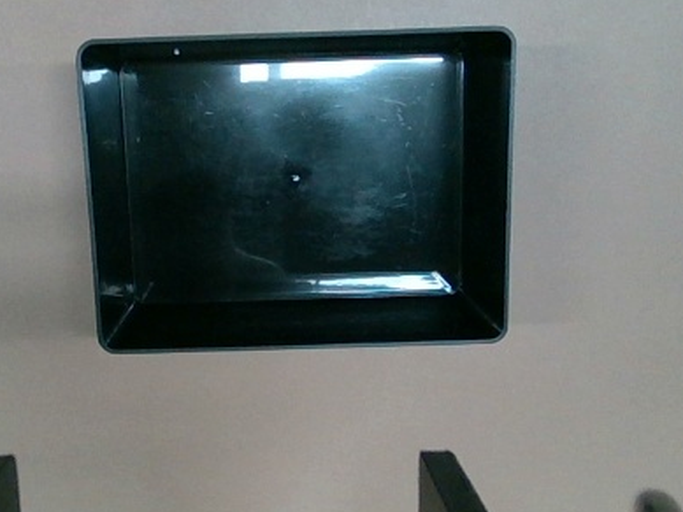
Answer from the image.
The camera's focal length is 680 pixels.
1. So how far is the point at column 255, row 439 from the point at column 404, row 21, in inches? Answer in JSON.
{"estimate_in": 16.1}
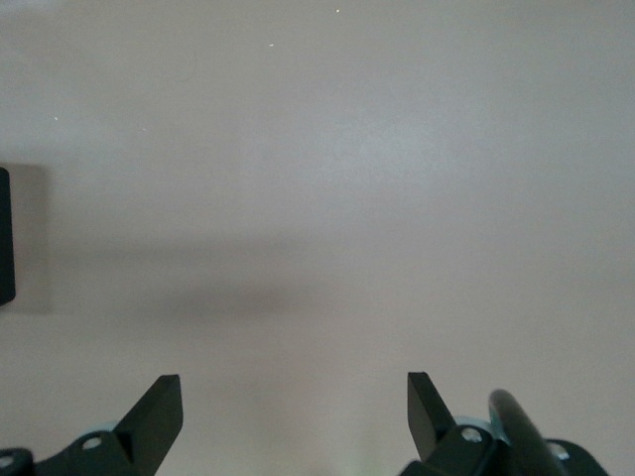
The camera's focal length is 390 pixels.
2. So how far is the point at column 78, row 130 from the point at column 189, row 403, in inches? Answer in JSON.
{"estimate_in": 19.3}
